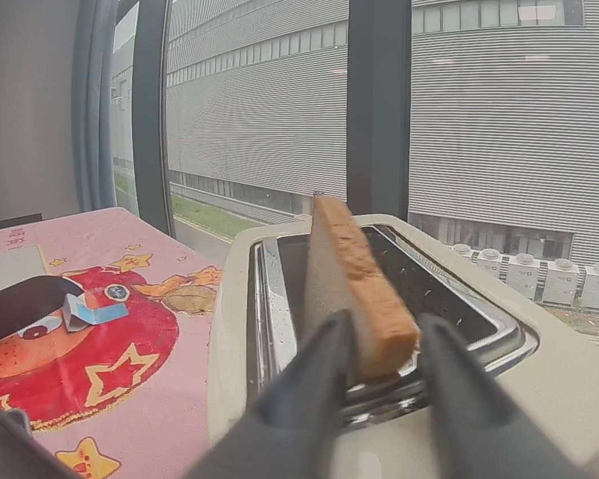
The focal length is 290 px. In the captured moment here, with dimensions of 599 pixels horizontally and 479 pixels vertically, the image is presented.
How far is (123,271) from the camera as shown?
52.4 centimetres

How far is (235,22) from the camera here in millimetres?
979

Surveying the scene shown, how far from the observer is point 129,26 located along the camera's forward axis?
1721 millimetres

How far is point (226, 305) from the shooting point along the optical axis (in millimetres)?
143

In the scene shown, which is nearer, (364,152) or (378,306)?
(378,306)

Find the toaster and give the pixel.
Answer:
(571, 401)

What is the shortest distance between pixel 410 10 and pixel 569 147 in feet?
1.52

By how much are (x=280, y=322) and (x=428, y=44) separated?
2.097ft

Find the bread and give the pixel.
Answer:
[349,277]

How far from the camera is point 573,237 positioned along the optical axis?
1.351 feet

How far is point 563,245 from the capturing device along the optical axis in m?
0.43

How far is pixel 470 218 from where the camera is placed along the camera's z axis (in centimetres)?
55.7

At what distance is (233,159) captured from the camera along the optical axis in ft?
3.87

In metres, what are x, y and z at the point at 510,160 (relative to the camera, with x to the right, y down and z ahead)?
(0.405, -0.141, 0.458)

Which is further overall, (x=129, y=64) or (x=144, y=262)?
(x=129, y=64)

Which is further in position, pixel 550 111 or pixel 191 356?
pixel 550 111

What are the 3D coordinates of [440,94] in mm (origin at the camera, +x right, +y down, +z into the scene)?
(286, -299, 515)

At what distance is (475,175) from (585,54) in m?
0.33

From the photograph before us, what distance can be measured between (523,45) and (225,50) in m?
1.09
